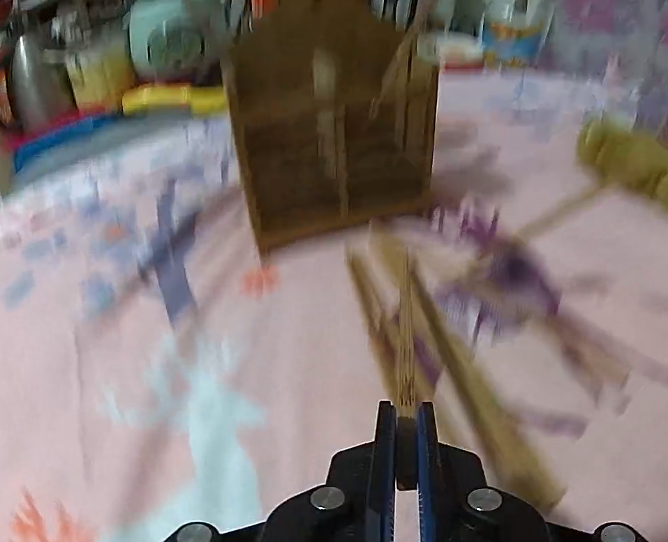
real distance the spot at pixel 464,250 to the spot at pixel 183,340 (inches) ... 8.2
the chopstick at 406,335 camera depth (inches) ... 10.0
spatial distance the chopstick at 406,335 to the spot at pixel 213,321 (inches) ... 4.9
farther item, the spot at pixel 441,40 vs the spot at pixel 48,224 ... spot at pixel 441,40
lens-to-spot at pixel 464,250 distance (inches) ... 12.3
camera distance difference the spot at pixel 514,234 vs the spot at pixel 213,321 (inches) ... 1.9
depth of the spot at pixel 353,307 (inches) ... 10.8
